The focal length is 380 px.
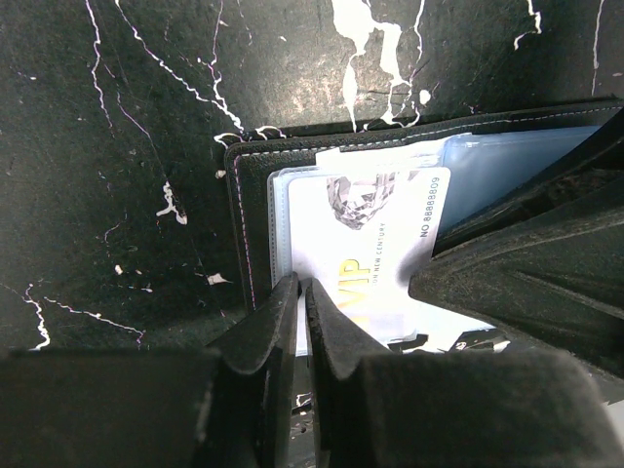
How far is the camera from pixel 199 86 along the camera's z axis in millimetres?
109

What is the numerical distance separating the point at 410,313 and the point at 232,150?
4.02 inches

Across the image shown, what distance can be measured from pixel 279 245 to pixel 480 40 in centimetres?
9.5

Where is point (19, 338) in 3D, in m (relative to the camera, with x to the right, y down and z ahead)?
(-0.104, 0.037, 0.138)

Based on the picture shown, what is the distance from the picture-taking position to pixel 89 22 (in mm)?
95

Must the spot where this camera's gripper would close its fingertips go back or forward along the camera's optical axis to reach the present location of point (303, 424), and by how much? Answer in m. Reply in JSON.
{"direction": "forward", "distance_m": 0.066}

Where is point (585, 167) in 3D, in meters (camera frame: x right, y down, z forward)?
(0.086, -0.021, 0.116)

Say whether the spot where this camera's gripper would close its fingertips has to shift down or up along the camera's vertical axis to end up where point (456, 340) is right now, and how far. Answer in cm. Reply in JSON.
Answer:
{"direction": "down", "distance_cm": 3.7}

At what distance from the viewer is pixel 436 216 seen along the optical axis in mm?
138

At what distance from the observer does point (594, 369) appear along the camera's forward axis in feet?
0.382

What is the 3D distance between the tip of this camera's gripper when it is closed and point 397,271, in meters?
0.038

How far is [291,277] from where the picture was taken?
13.8 centimetres

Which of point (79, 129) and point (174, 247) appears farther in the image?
point (174, 247)

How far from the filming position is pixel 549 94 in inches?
5.45

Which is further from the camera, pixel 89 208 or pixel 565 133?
pixel 565 133

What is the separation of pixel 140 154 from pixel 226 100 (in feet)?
0.100

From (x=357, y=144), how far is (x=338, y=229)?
3.0 cm

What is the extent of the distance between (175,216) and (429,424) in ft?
0.372

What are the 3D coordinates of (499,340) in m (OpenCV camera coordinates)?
(0.112, 0.060, 0.218)

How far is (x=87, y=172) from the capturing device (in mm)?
113

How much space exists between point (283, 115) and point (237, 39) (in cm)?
2.5

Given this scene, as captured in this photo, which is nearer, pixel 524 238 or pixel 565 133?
pixel 524 238

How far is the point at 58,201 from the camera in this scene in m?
0.116

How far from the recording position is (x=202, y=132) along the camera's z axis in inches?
4.55

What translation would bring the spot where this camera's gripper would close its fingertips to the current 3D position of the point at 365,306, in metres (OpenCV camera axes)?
(0.027, 0.010, 0.010)
